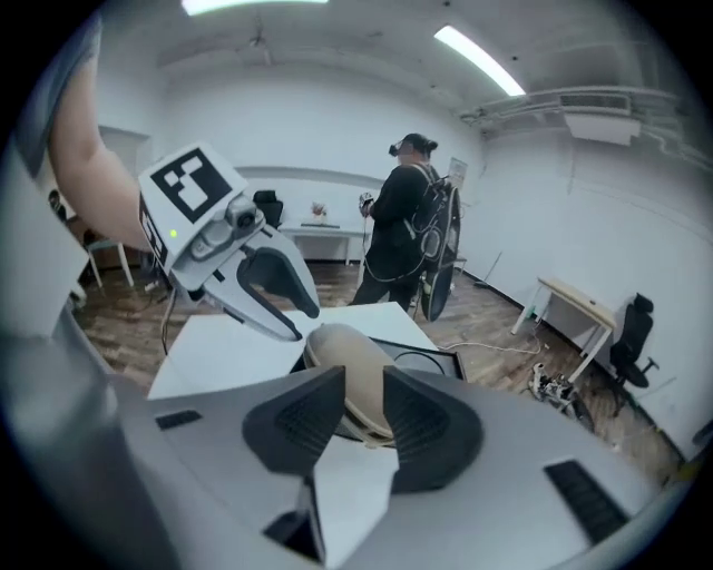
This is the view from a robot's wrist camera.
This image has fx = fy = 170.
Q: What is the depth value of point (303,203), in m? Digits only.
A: 2.266
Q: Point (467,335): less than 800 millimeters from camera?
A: Nope.
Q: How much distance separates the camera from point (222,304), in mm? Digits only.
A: 109
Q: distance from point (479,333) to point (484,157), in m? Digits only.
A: 3.445
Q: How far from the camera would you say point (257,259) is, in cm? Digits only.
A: 16.4
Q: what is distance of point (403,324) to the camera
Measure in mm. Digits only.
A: 430
